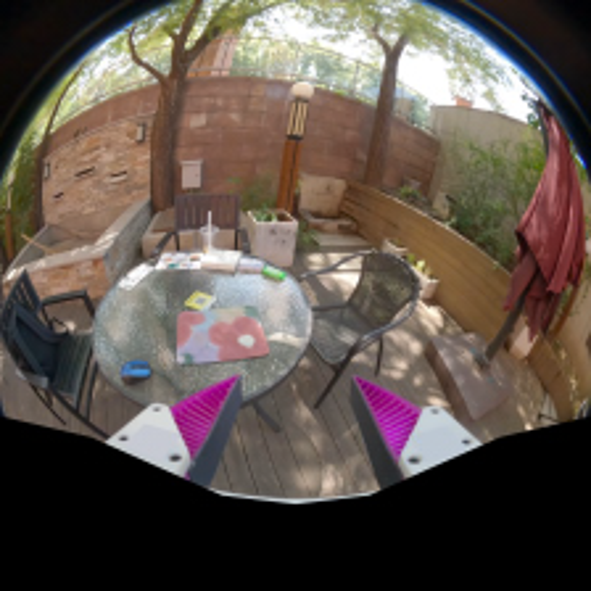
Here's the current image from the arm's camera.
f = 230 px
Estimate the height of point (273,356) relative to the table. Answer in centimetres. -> 0.0 centimetres
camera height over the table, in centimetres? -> 49.5 centimetres
